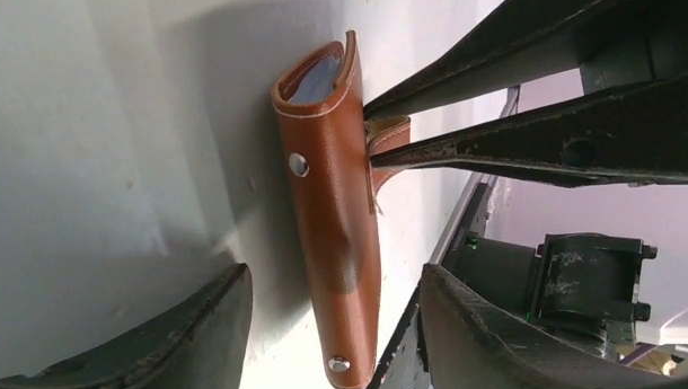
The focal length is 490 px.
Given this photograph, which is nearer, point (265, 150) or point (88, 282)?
point (88, 282)

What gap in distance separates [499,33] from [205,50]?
78mm

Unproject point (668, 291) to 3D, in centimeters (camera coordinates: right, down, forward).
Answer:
(23.1, 6.9, 34.3)

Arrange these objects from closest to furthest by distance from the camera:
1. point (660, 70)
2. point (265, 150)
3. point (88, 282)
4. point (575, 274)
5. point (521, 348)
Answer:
point (521, 348)
point (88, 282)
point (660, 70)
point (265, 150)
point (575, 274)

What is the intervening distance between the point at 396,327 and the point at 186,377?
0.253 m

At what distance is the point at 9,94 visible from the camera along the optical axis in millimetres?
81

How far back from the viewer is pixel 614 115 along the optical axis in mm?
112

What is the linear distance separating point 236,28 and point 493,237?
1.794 ft

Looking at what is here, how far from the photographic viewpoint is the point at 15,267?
0.086m

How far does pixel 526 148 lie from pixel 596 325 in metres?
0.288

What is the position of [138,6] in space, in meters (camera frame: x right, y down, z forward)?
(-0.043, -0.039, 0.102)

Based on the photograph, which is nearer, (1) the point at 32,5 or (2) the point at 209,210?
(1) the point at 32,5

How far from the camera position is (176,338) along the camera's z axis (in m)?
0.086

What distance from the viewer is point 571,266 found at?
379 millimetres

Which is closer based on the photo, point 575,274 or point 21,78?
point 21,78

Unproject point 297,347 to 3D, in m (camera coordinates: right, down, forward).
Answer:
(-0.019, 0.063, 0.195)

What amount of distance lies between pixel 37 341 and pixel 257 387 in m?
0.094

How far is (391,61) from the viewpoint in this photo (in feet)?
0.773

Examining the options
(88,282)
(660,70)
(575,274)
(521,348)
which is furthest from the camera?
(575,274)

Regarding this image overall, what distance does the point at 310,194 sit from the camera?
0.131m

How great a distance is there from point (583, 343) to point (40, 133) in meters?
0.385

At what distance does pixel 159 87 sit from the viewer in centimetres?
11.1

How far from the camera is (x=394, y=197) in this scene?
0.273m
